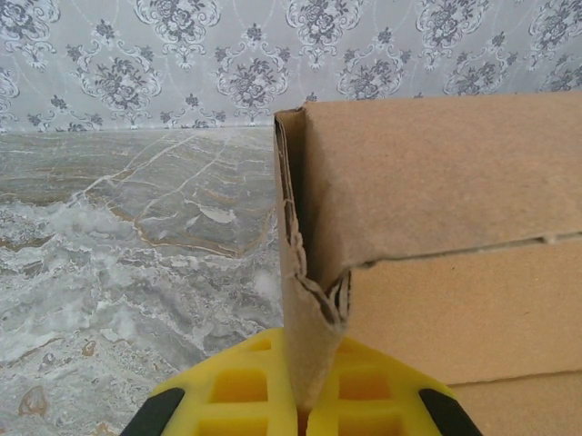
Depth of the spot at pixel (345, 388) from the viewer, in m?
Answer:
The spot at pixel (345, 388) sits about 0.072 metres away.
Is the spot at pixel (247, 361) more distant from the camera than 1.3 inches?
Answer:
Yes.
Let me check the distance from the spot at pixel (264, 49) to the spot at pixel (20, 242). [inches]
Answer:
Just about 9.4 inches.
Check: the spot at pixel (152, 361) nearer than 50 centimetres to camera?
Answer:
Yes.
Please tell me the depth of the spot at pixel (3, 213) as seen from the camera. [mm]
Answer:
Looks like 257 millimetres.
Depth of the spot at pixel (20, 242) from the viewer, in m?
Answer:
That's 0.244 metres.
